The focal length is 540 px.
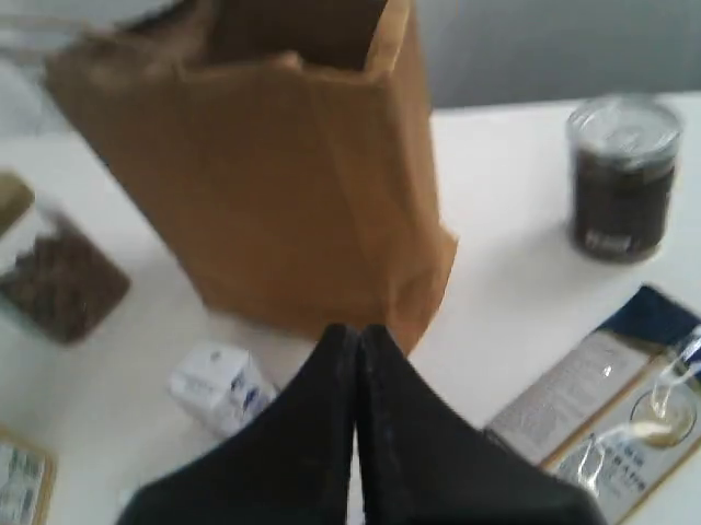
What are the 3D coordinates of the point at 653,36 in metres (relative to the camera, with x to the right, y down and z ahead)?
(0.458, -0.307, 0.822)

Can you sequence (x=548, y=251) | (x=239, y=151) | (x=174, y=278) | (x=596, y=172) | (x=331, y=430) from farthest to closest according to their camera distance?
(x=174, y=278) → (x=548, y=251) → (x=596, y=172) → (x=239, y=151) → (x=331, y=430)

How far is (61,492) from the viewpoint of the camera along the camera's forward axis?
1.372ft

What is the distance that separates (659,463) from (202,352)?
0.30 m

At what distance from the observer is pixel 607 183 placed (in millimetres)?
397

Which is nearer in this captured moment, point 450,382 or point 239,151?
point 239,151

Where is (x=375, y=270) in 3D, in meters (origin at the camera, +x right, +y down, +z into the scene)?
(0.017, 0.022, 0.372)

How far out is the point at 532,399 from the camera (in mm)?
377

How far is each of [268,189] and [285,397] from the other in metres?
0.27

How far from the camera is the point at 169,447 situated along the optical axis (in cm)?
42.2

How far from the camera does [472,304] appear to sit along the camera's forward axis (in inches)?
17.72

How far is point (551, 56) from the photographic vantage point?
885mm

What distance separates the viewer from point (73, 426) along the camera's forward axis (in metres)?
0.46

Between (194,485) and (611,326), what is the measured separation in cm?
39.3

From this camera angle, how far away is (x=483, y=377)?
0.40 meters

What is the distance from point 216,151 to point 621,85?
30.96 inches

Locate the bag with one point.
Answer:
(275, 164)

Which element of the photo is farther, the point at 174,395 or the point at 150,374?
the point at 150,374
